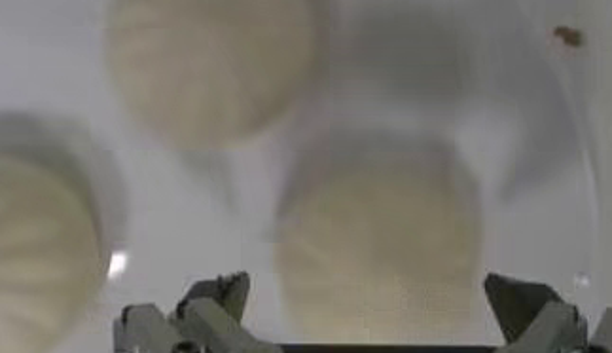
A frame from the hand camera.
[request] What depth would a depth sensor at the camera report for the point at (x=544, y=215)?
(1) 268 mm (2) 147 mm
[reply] 1
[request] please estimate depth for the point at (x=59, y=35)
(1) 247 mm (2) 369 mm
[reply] 1
